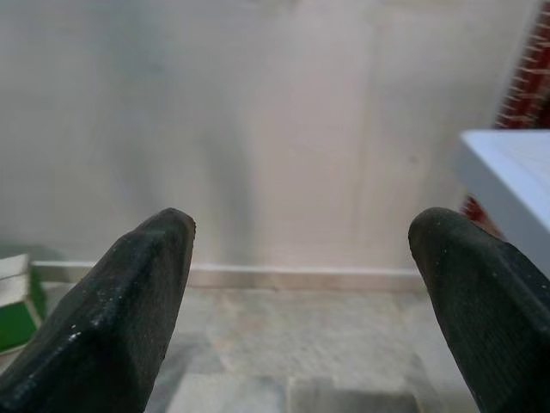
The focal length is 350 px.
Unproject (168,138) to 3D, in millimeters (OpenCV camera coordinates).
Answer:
(-258, -153, 854)

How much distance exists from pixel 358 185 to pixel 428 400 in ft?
1.80

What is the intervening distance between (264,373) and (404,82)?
791 mm

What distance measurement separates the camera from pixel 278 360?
36.72 inches

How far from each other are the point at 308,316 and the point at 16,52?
0.99 meters

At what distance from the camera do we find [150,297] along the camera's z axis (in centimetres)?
6.9

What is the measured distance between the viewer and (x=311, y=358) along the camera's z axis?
3.069 ft

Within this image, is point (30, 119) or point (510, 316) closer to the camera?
point (510, 316)

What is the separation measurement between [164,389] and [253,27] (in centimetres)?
88.8

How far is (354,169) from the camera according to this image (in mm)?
878

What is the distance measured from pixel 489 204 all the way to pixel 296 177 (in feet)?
1.95

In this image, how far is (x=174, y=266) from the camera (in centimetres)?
8.4

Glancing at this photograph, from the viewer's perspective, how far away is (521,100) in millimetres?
784

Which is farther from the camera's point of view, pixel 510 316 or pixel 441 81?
pixel 441 81

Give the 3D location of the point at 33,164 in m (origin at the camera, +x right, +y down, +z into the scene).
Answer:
(-0.622, -0.095, 0.903)

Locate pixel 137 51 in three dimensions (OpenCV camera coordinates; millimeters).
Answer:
(-304, -335, 778)

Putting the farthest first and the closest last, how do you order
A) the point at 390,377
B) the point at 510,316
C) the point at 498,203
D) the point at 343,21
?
the point at 390,377 → the point at 343,21 → the point at 498,203 → the point at 510,316

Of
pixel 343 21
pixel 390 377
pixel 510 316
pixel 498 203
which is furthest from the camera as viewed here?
pixel 390 377

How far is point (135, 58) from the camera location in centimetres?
78.3

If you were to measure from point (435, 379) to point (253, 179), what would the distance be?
687 mm

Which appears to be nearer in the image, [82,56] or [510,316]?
[510,316]

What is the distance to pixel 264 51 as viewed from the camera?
76.6 centimetres

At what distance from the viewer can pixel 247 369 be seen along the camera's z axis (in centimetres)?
91.3
